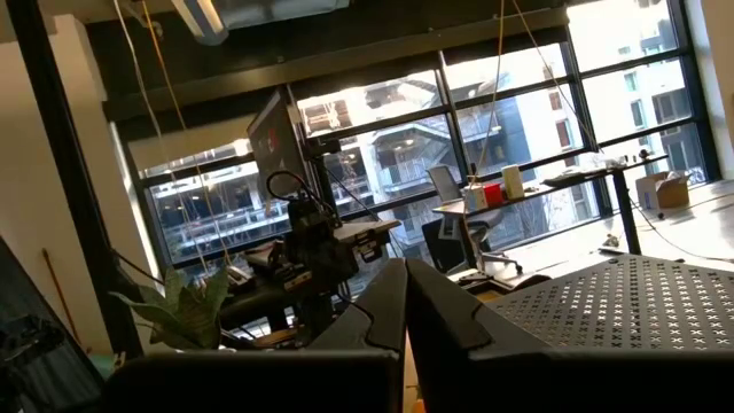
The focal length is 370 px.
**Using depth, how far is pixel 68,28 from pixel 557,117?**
approx. 4.51 metres

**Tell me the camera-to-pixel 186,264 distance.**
approx. 3.52 metres

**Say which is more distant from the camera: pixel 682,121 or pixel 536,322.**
pixel 682,121

